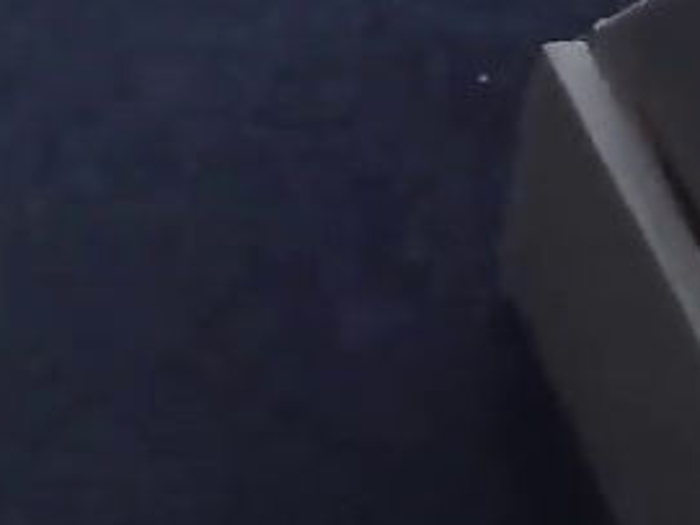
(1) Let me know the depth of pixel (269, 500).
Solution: 25.0cm
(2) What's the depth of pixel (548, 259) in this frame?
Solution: 22.6cm
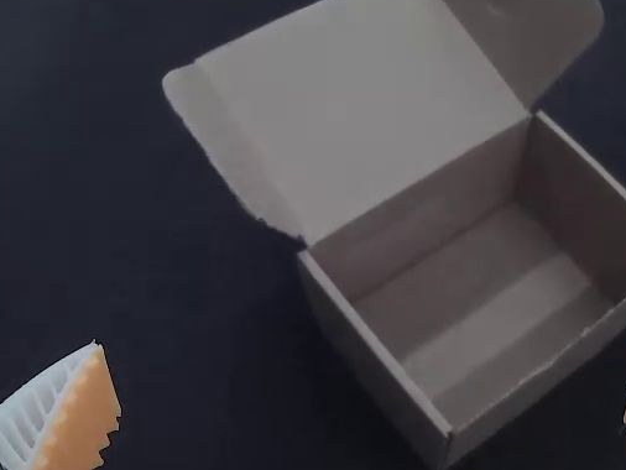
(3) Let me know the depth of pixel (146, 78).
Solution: 58.0cm
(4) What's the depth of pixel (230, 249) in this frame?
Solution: 47.0cm
